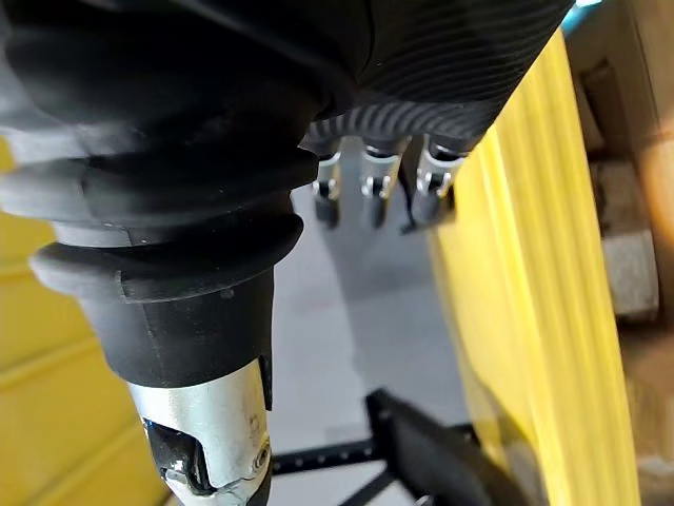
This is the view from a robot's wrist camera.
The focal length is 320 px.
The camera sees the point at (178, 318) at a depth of 64 millimetres.
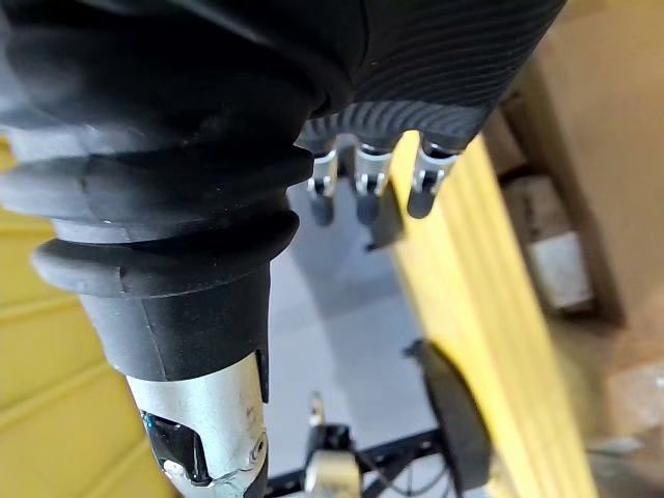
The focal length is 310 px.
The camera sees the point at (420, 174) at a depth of 151 millimetres.
